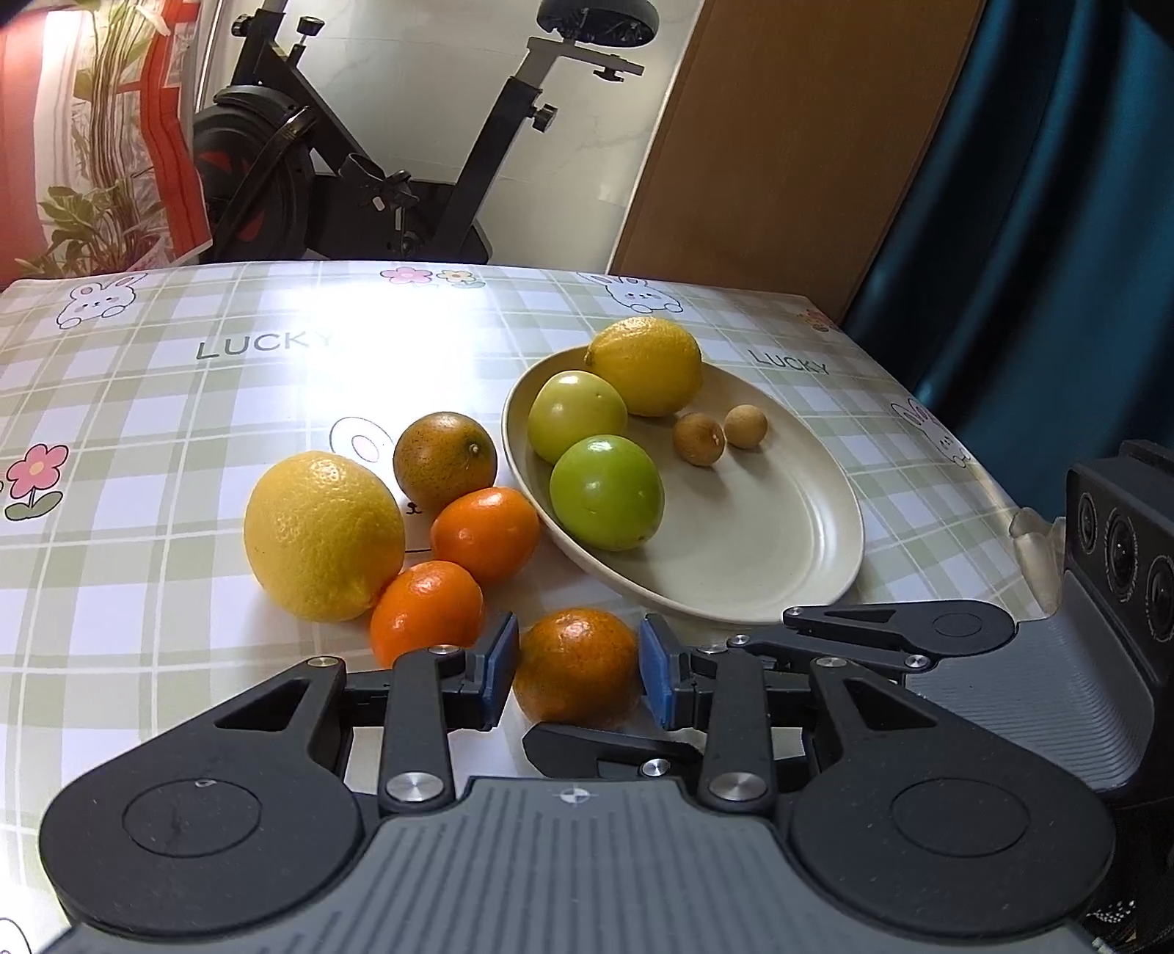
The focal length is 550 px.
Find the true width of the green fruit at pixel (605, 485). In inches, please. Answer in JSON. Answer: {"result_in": 1.8}
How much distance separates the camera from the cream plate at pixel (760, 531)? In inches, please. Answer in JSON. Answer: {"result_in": 10.5}
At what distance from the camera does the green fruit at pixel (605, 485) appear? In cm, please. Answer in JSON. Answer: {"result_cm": 20.7}
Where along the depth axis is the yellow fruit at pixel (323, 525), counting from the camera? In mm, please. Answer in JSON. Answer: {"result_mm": 152}
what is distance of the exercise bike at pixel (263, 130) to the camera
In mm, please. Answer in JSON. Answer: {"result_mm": 757}
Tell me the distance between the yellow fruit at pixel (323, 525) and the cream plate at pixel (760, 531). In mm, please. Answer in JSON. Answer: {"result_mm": 205}
